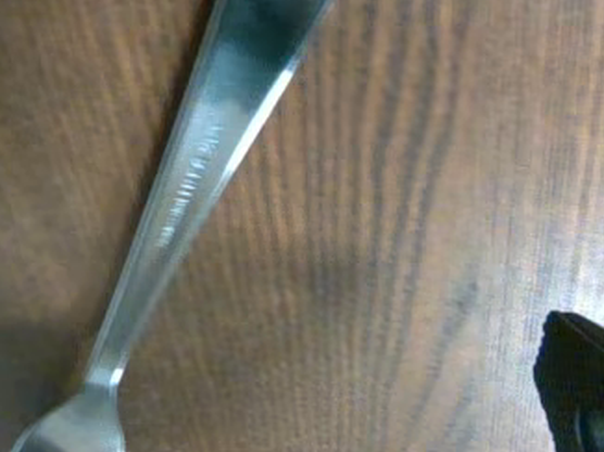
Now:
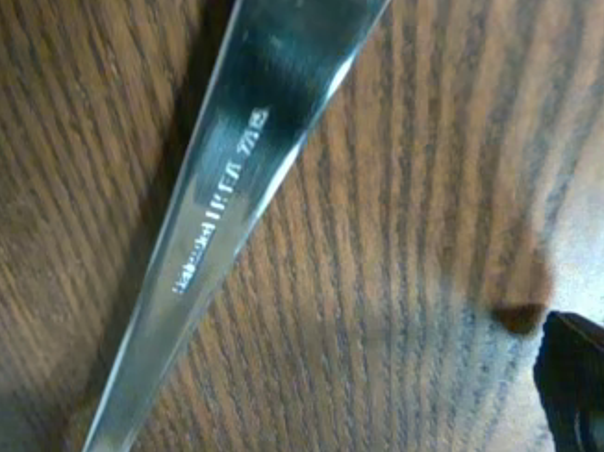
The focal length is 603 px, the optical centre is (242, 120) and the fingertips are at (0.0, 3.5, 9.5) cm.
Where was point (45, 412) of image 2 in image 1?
[63, 338]
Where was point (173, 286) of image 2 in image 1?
[158, 242]
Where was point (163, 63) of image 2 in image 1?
[155, 91]
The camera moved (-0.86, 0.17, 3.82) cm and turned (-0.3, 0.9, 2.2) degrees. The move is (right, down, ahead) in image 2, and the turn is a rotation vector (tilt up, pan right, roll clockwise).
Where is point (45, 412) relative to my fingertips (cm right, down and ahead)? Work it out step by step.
Match in image 1: (63, 338)
Lens distortion: small
With the camera's turn undone = (63, 338) rotated by (0.3, -0.9, -2.2) degrees = (61, 342)
Disparity in y = 342 - 412 = -70 px
Pixels from centre = 342 - 120 = 222 px
Depth = (focal length · move down - pixels from centre · move ahead) / disparity = (603 · 0.17 - 222 · 3.82) / (-70) = (102.51 - 848.04) / (-70) = -745.53 / (-70) = 10.7 cm
Right of the camera = (x - centre x) · depth / focal length = (45 - 242) · 10.7 / 603 = -3.5 cm
Down from the camera = (y - centre y) · depth / focal length = (412 - 120) · 10.7 / 603 = 5.2 cm
Offset = (right, down, depth) - fingertips = (-3.5, 5.2, 10.7) - (0.0, 3.5, 9.5) = (-3.5, 1.7, 1.2) cm
Between the fingers? no
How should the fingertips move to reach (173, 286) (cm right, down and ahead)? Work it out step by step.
Match in image 1: (158, 242)
Lens distortion: small
With the camera's turn undone = (158, 242) rotated by (0.3, -0.9, -2.2) degrees = (153, 242)
Disparity in y = 242 - 286 = -44 px
Pixels from centre = 242 - 120 = 122 px
Depth = (focal length · move down - pixels from centre · move ahead) / disparity = (603 · 0.17 - 122 · 3.82) / (-44) = (102.51 - 466.04) / (-44) = -363.53 / (-44) = 8.3 cm
Right of the camera = (x - centre x) · depth / focal length = (173 - 242) · 8.3 / 603 = -0.9 cm
Down from the camera = (y - centre y) · depth / focal length = (286 - 120) · 8.3 / 603 = 2.3 cm
Offset = (right, down, depth) - fingertips = (-0.9, 2.3, 8.3) - (0.0, 3.5, 9.5) = (-0.9, -1.2, -1.2) cm
Between the fingers? maybe
